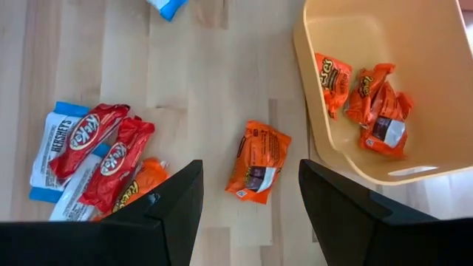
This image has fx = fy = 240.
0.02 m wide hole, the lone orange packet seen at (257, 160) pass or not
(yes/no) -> no
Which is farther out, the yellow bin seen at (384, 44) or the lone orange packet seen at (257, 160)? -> the yellow bin
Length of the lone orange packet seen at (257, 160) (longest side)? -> approx. 8.0 cm
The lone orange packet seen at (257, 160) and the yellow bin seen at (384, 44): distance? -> approx. 21.7 cm
